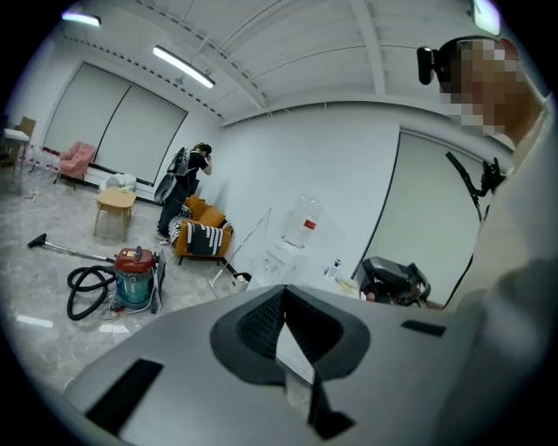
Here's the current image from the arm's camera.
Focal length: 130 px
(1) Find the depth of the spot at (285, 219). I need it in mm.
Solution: Relative to the camera, the spot at (285, 219) sits at a depth of 1457 mm.
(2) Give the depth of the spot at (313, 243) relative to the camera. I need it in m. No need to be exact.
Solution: The spot at (313, 243) sits 1.24 m from the camera.
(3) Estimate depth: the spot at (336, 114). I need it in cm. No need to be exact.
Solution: The z-distance from the camera to the spot at (336, 114) is 134 cm.
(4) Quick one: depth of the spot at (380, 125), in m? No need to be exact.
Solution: From the lens, the spot at (380, 125) is about 1.03 m away.
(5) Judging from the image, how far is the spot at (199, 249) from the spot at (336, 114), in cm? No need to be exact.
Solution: A straight line from the spot at (199, 249) to the spot at (336, 114) would be 242 cm long.
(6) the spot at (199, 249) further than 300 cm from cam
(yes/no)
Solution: No
